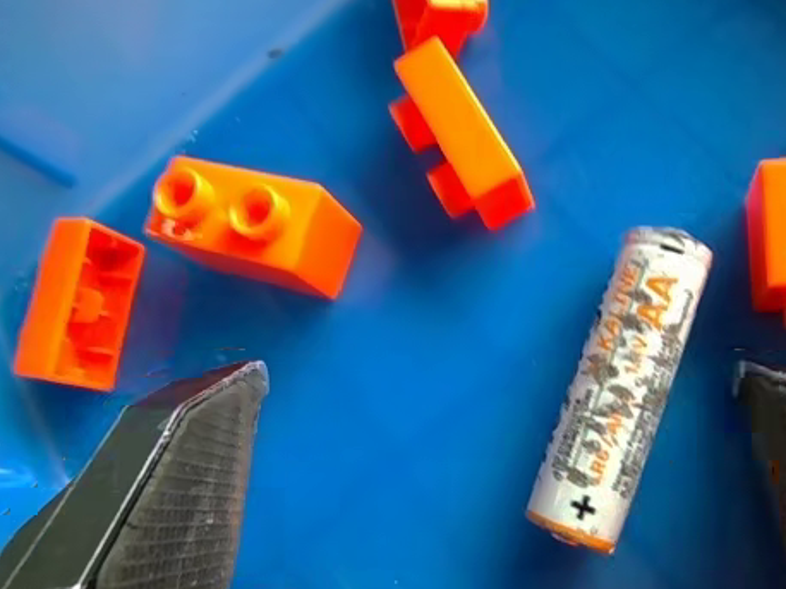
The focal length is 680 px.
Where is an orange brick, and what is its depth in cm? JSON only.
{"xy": [275, 229], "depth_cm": 11.7}
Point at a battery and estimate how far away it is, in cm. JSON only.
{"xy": [584, 486], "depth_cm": 9.7}
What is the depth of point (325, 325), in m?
0.135
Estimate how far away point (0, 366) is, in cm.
14.5
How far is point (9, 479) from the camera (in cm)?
12.7
